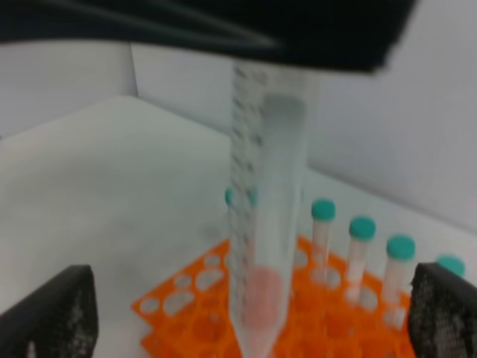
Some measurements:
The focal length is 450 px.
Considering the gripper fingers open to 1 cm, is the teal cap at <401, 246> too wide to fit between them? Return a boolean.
True
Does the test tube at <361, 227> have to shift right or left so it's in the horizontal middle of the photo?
Left.
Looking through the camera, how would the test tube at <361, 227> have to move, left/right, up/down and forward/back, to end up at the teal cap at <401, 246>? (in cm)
2.8 cm to the right, 1.4 cm down, 1.6 cm back.
